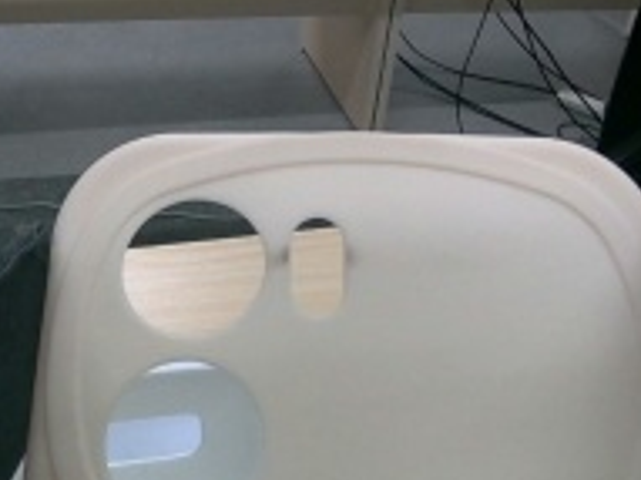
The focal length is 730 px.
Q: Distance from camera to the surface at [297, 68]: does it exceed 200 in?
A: no
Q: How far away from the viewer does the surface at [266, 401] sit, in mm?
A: about 91 mm
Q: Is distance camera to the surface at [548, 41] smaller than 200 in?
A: yes
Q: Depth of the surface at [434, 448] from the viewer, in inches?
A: about 3.6 in
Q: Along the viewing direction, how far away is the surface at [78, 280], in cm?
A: about 9.0 cm
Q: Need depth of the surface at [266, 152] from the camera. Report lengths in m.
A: about 0.093 m
